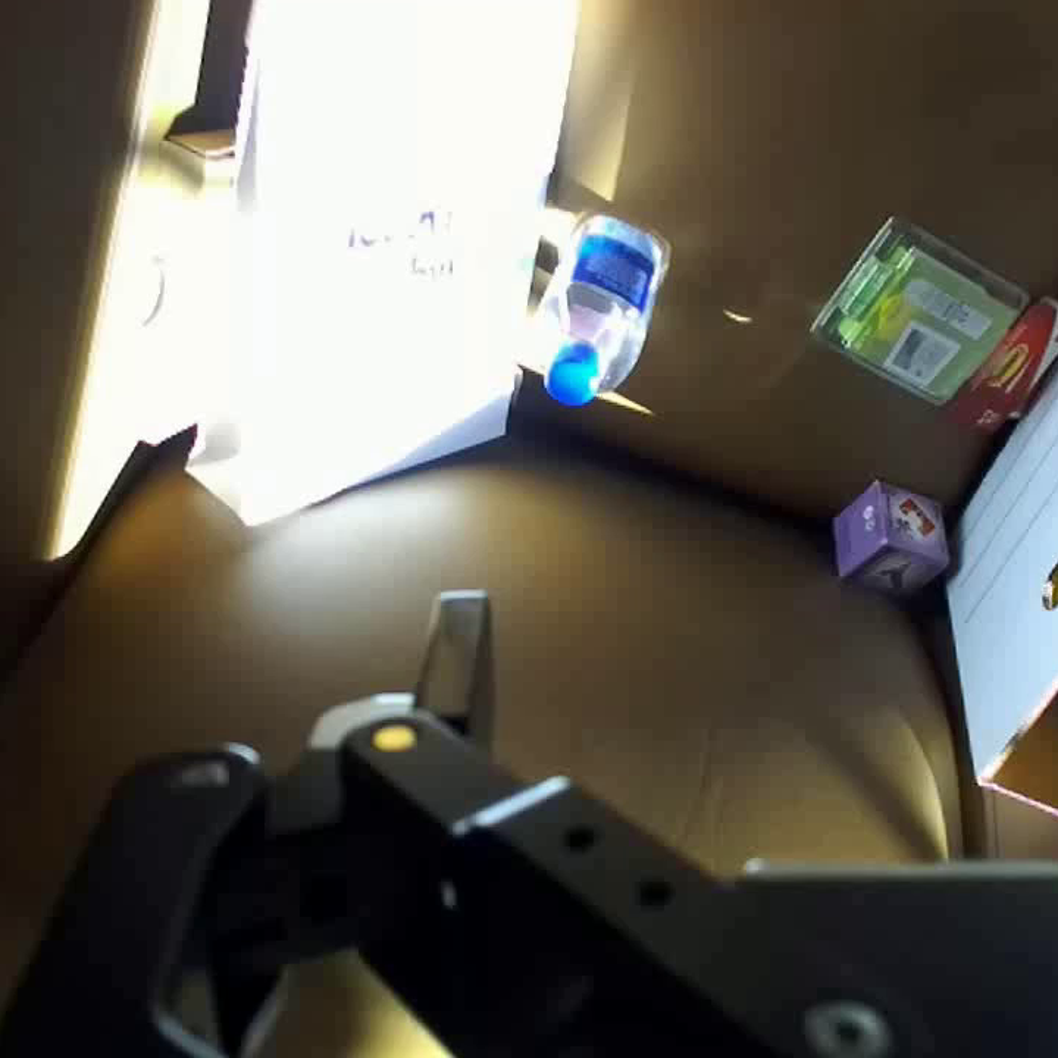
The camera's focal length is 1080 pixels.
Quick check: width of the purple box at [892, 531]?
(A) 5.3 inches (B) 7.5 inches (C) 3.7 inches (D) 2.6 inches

(C) 3.7 inches

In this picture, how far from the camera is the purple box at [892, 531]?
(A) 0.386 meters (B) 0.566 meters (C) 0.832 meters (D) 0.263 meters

(C) 0.832 meters

